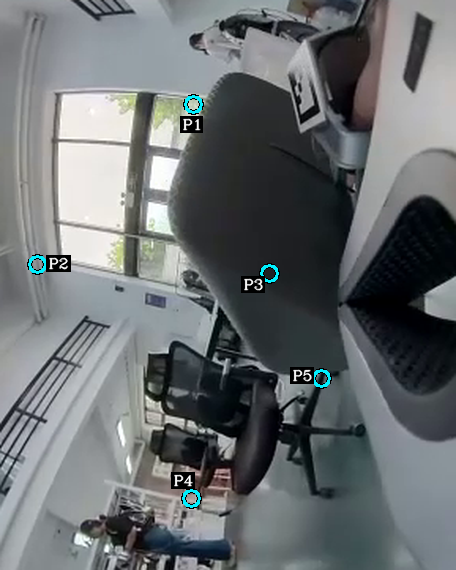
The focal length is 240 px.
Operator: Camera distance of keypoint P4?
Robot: about 2.65 meters
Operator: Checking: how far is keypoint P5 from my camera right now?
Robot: about 1.25 meters
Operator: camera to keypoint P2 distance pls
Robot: about 4.41 meters
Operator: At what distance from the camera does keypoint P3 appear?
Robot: about 0.23 meters
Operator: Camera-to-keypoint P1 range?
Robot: about 3.71 meters
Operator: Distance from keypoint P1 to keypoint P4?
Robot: about 6.33 meters
